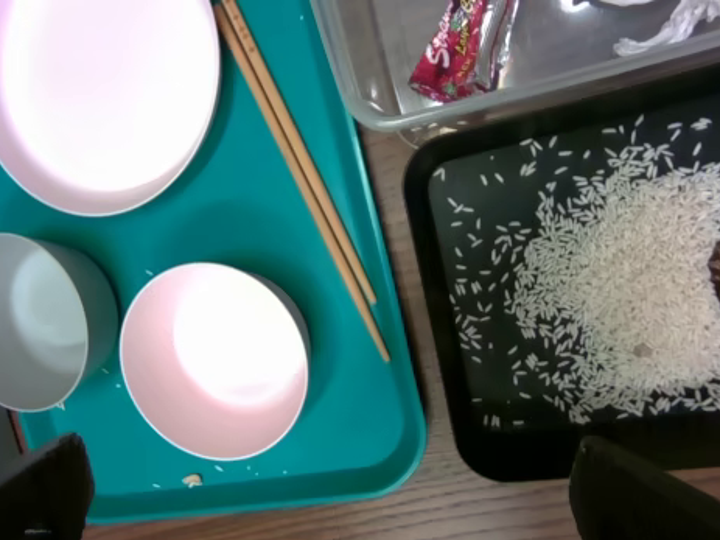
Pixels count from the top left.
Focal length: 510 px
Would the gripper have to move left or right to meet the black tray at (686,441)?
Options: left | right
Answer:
right
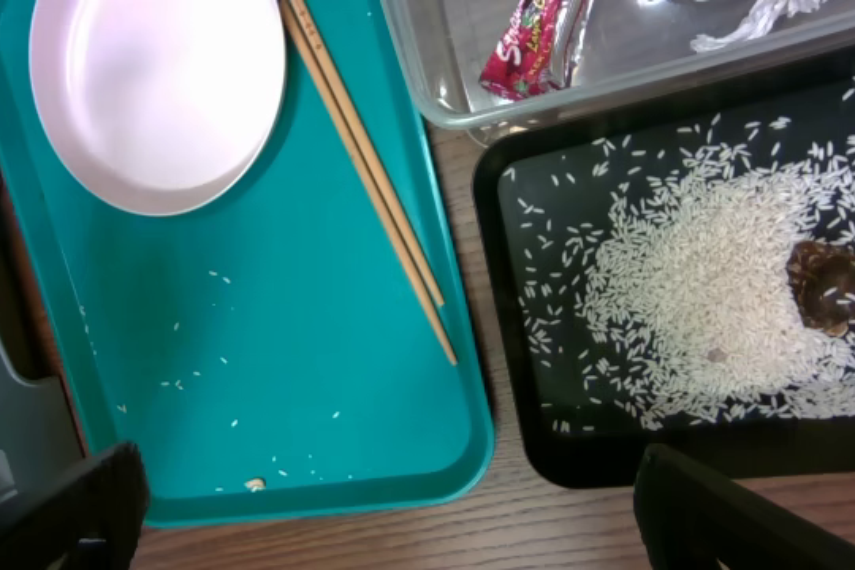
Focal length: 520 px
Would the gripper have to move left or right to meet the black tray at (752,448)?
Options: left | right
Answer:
right
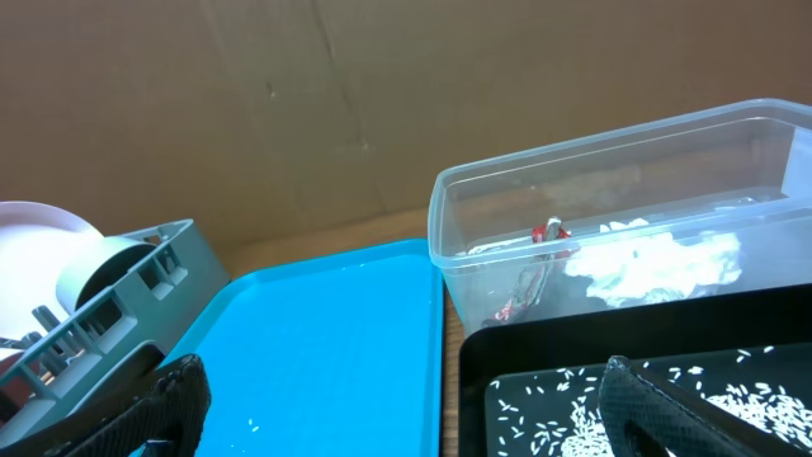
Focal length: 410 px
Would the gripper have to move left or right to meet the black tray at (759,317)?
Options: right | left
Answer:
right
